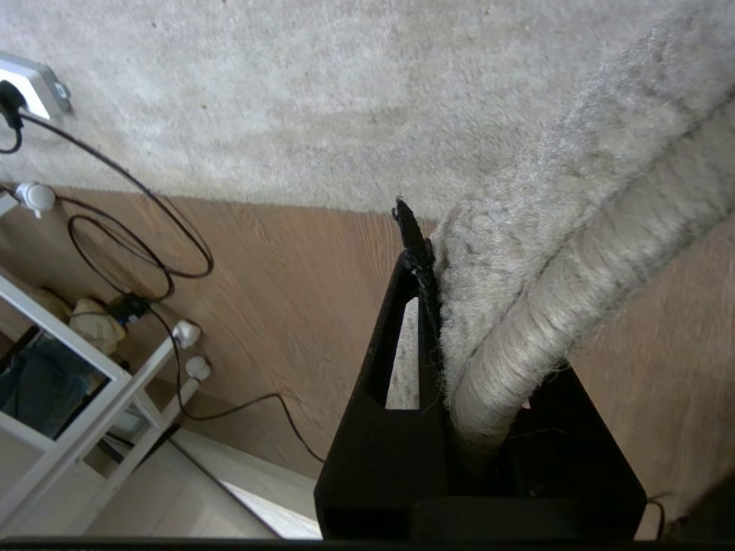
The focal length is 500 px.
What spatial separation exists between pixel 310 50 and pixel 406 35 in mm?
94

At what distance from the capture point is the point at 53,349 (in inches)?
49.07

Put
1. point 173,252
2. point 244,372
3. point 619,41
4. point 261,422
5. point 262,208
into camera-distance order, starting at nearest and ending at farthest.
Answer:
point 619,41 < point 262,208 < point 173,252 < point 244,372 < point 261,422

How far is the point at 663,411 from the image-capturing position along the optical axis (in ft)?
1.853

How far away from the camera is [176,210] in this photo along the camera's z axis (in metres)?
0.737

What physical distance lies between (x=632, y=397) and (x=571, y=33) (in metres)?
0.437

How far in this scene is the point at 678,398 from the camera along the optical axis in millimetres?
536

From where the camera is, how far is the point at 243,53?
1.536ft

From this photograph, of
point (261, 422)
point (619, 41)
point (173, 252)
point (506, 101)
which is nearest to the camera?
point (619, 41)

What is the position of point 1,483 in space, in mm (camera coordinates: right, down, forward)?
(-641, 366, 924)

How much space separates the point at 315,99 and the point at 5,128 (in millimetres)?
545

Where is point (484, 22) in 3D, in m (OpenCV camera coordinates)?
(0.082, -0.177, 0.345)

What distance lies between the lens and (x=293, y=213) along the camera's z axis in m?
0.614

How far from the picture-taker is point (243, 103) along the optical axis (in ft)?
1.688

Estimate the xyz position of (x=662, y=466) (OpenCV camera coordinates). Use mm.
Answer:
(404, 262, 641)

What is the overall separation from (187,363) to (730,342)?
102.6cm

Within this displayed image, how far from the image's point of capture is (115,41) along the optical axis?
53.9 centimetres

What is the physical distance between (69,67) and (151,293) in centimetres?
50.2

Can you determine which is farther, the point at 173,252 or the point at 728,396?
the point at 173,252

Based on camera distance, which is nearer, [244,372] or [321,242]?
[321,242]

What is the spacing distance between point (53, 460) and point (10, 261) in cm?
66.1

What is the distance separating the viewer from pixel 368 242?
59.0 centimetres

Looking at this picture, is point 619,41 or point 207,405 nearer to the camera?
point 619,41
